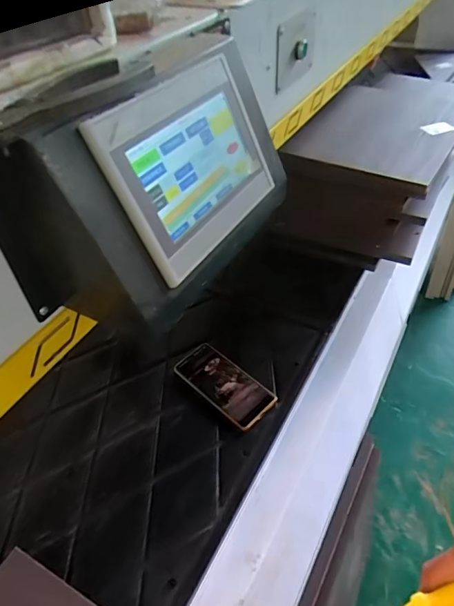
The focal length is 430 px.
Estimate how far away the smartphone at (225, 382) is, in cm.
68.1
